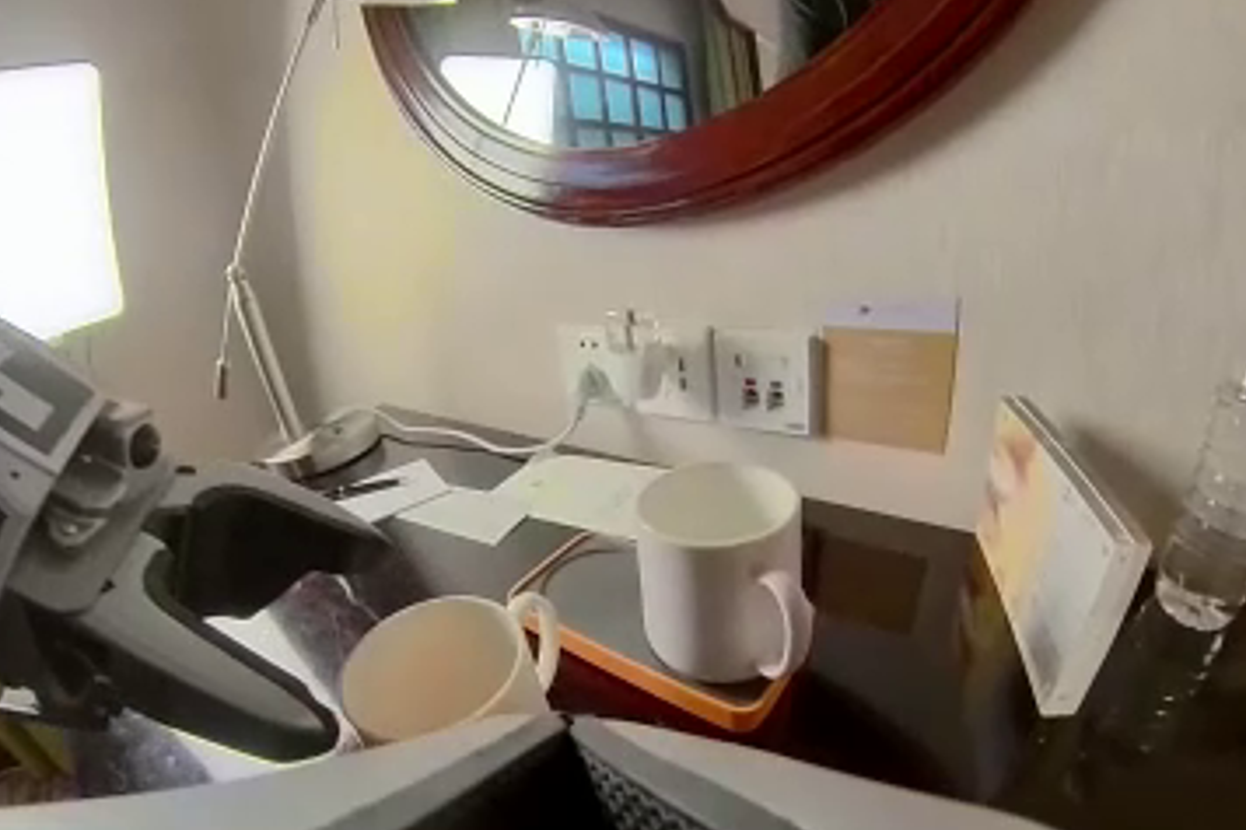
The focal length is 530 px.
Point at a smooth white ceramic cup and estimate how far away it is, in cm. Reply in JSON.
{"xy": [687, 548], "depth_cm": 22.6}
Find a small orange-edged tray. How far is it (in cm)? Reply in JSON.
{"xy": [586, 579], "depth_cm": 36.0}
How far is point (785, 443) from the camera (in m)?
0.45
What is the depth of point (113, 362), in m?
0.74
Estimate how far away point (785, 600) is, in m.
0.21
